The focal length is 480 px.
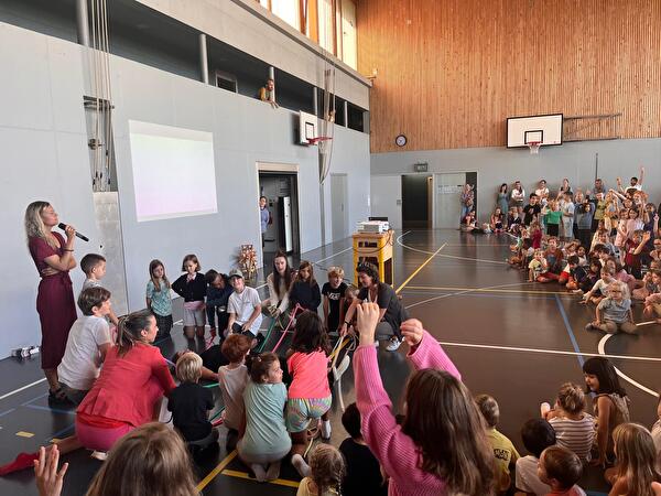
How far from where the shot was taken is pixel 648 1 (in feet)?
52.5

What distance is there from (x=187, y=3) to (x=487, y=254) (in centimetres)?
895

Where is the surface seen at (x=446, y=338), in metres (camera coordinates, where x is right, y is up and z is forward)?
(1.43, -1.12, 5.94)

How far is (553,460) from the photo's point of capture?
244 centimetres

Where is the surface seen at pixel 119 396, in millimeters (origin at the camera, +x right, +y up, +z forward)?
(-1391, -977, 3186)

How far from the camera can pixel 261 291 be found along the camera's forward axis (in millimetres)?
8727

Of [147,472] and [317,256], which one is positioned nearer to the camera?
[147,472]

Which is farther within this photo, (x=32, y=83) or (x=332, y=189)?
(x=332, y=189)

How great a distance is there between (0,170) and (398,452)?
595 cm

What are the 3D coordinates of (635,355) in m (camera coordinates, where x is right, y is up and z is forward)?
(3.26, -1.15, 5.17)

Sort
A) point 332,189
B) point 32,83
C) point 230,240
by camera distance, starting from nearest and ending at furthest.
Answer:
point 32,83
point 230,240
point 332,189

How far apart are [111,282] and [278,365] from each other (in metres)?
4.92

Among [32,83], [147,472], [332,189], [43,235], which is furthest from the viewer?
[332,189]

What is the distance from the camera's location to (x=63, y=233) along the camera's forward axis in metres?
6.41

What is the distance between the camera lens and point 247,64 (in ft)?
39.7

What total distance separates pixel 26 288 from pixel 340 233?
11.6 meters

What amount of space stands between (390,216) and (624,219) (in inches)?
434

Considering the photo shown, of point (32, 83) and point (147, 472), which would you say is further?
point (32, 83)

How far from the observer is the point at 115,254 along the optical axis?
24.0 feet

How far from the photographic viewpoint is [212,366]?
180 inches

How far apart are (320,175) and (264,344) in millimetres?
9479

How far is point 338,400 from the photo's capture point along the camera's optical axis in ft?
14.0

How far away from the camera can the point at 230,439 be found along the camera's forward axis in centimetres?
367
